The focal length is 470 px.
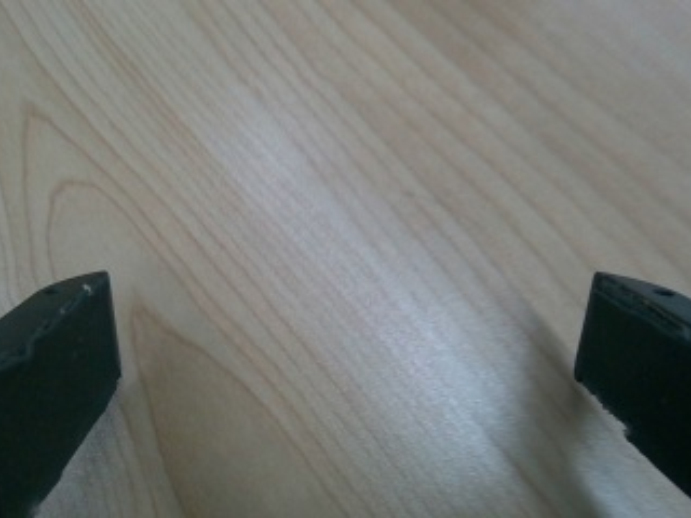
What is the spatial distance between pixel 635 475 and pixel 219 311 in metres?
0.091

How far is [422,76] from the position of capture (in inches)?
5.42

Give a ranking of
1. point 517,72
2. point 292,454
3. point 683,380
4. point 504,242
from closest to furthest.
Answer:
point 683,380 < point 292,454 < point 504,242 < point 517,72

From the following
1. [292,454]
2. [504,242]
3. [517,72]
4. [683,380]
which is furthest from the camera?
[517,72]

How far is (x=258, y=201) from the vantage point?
117 millimetres

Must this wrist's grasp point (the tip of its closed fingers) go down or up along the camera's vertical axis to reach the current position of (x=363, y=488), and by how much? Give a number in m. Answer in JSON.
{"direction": "down", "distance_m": 0.039}

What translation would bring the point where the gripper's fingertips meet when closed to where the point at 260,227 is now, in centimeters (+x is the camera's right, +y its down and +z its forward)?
(-2.0, -1.4, 0.1)

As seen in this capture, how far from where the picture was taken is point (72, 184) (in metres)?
0.116

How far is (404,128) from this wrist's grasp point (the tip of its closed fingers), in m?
0.048

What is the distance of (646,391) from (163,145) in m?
0.117

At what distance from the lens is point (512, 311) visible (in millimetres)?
110

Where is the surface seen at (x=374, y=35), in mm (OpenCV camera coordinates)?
(9, -68, 144)

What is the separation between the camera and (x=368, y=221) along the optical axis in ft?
0.383

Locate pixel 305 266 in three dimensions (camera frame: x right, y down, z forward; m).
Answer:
(-0.010, 0.002, 0.111)

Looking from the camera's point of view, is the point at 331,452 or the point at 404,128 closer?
the point at 331,452

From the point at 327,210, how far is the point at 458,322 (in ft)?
0.135

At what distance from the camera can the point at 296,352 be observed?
0.102m

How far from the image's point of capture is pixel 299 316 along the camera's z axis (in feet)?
0.346

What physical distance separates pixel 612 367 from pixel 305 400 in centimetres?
5.6

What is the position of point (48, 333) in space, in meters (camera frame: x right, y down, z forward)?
(-0.042, 0.011, 0.063)

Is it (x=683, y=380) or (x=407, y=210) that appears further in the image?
(x=407, y=210)

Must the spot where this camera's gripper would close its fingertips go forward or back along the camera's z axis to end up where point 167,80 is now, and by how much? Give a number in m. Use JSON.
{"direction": "forward", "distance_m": 0.019}

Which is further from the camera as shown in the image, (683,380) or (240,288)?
(240,288)

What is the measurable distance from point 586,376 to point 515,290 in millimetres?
23

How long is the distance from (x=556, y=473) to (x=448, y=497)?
22mm

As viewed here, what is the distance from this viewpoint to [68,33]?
138 mm

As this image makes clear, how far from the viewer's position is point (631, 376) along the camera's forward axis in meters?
0.077
